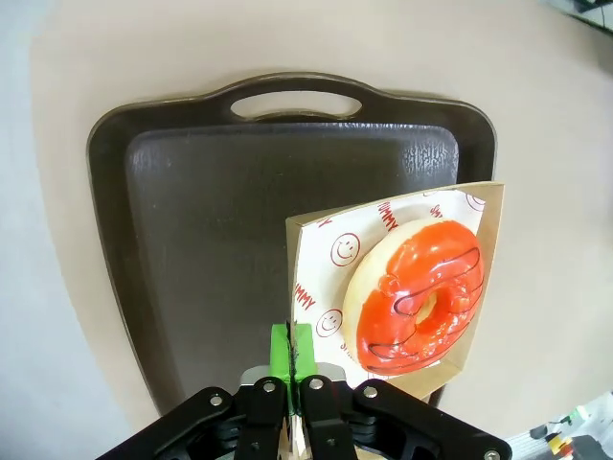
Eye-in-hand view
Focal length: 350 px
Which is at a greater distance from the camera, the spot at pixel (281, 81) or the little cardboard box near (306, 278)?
The spot at pixel (281, 81) is further away.
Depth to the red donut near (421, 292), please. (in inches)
Somewhere near 5.9 in.
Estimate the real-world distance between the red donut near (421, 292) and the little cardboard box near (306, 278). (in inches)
Approximately 2.1 in.
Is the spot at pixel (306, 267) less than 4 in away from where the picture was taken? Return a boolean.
false
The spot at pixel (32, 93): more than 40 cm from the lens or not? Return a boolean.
false
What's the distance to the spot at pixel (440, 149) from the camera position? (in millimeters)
Estimated at 243 mm.
